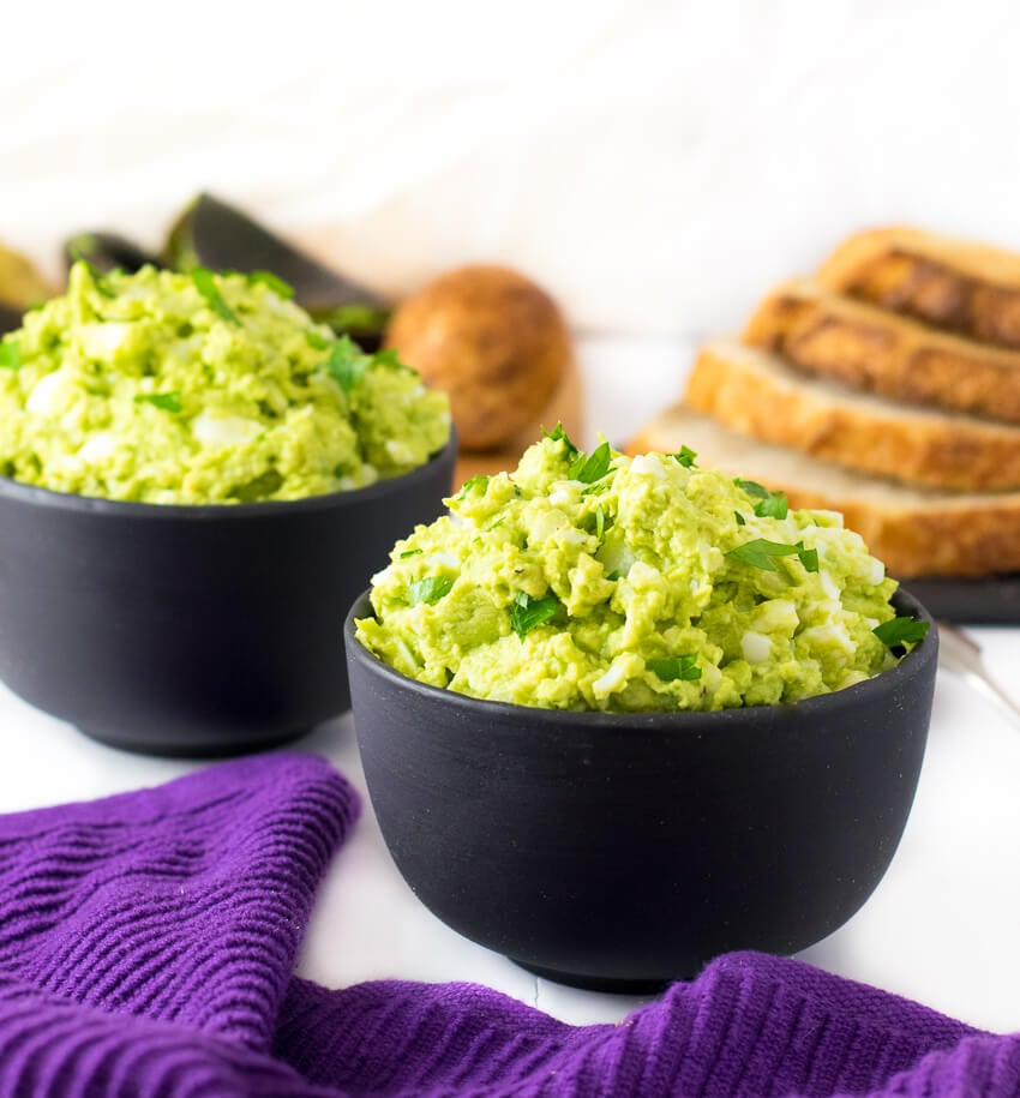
(1) How far does the camera sit from the bowl rim at pixel (x=655, y=717) in mm? Number only.
Solution: 420
(2) Estimate depth: the chopped egg white piece at pixel (x=225, y=430). Report lengths in mm. Number only.
Solution: 541
(3) So is the spot at pixel (x=181, y=539) further from the camera than 860 millimetres, would you say?
Solution: no
(4) Tell me how far it is between the chopped egg white piece at pixel (x=225, y=430) and the chopped parsley garnish at pixel (x=771, y=552). Report lengths in mm. Number only.
Solution: 154
(5) Is the spot at pixel (x=844, y=421) or the black ceramic bowl at pixel (x=643, y=817) the nearer one?
Solution: black ceramic bowl at pixel (x=643, y=817)
(6) Work out how far the chopped parsley garnish at pixel (x=771, y=552) is from the camera's viewpoint. Report lengths in mm. Number only.
Solution: 443
(7) Tell me how far into the scene the avocado egg salad at pixel (x=631, y=591) sits, measured from the camera. Report lengths in mm. Number only.
Solution: 433
(8) So is the spot at pixel (x=123, y=517) further from the camera than 1000 millimetres, would you say?
Solution: no
